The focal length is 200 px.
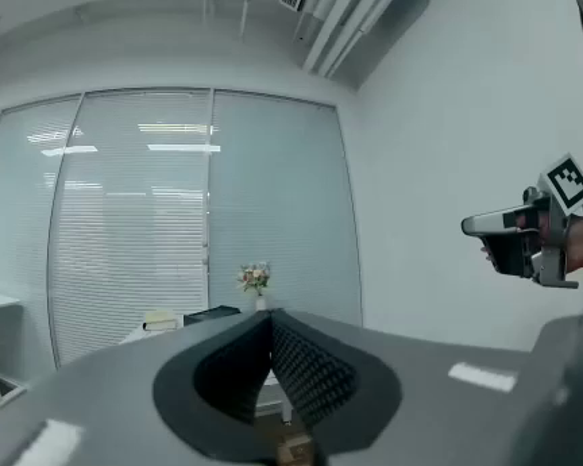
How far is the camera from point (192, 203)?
3.841 ft

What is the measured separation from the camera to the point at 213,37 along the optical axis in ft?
4.391

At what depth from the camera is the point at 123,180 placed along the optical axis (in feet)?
3.364

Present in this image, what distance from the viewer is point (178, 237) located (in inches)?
44.22

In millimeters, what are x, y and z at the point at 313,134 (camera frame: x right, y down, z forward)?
(191, -799, 1541)

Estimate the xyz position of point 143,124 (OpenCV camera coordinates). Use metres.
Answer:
(-1.031, -0.747, 1.095)

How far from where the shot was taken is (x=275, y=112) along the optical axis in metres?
1.453

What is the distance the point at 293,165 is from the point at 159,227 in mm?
1004

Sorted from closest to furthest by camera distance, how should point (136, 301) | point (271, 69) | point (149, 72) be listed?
point (136, 301) → point (149, 72) → point (271, 69)

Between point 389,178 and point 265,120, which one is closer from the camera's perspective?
point 265,120

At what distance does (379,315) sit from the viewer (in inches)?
59.85

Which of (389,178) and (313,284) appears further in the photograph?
(389,178)

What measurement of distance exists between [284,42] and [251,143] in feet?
4.504

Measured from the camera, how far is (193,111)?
4.033ft

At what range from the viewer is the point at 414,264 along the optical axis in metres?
1.339

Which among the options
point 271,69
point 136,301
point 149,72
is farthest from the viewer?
point 271,69

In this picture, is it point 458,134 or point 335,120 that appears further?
point 335,120

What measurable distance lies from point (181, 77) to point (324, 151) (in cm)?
131.1

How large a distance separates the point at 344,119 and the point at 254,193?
1.129 metres

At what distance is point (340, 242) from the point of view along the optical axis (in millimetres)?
1489

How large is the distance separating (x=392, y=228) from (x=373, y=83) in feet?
4.602

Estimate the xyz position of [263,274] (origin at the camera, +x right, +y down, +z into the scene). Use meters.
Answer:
(-0.136, 0.211, 1.007)

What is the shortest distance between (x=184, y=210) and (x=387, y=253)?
4.979ft
